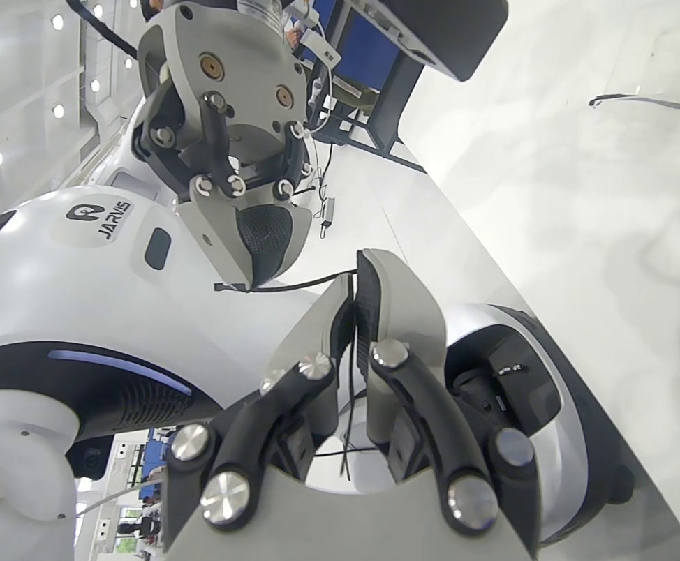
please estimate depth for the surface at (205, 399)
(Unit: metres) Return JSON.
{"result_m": 0.402}

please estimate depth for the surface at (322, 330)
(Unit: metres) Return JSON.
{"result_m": 0.097}

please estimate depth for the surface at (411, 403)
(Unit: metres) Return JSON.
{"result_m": 0.075}

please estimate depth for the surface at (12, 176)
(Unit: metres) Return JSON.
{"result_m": 3.844}

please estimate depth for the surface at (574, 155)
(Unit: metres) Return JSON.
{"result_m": 0.353}

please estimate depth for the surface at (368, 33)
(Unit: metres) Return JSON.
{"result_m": 1.433}

